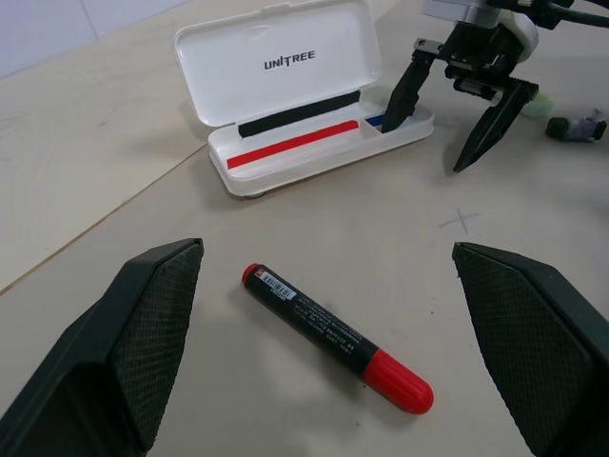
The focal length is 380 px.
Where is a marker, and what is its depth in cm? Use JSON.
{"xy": [379, 370], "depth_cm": 17.9}
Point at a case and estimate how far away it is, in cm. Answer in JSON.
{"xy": [278, 66], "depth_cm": 34.0}
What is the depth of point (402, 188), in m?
0.289
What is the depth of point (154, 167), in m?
0.338
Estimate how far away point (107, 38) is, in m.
0.603
